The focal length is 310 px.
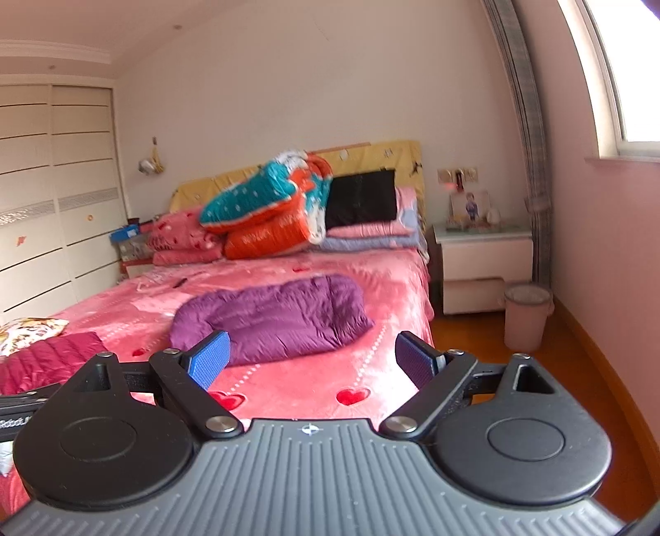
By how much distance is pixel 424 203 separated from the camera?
62.93 inches

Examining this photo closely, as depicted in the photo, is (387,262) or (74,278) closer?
(387,262)

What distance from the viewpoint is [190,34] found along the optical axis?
1.716m

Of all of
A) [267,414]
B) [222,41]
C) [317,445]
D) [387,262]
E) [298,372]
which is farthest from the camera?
[222,41]

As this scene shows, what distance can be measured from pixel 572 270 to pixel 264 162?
1898mm

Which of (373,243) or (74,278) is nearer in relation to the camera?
(373,243)

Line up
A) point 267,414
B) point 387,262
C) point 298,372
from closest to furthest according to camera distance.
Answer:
point 267,414
point 298,372
point 387,262

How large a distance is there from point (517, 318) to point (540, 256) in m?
0.498

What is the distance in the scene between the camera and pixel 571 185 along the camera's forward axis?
99.8 cm

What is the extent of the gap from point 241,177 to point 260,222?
0.656 m

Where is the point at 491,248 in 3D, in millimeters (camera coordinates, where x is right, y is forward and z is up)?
(783, 1274, 93)

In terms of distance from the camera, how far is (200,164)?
80.61 inches

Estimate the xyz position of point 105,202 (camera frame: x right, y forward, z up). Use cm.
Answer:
(-196.1, 219.2, 59.5)

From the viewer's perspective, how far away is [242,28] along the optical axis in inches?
63.33

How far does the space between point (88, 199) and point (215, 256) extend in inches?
62.24

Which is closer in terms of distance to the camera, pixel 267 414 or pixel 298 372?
pixel 267 414

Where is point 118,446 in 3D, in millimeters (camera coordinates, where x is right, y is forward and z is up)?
(-41, 43, -36)

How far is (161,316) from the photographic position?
0.934m

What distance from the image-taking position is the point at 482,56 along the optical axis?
4.188 feet

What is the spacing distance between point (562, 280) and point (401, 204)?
94.8cm

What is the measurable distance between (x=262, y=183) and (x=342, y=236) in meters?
0.441

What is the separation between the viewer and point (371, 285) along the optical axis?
0.982 meters

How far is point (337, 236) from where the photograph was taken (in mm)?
1432
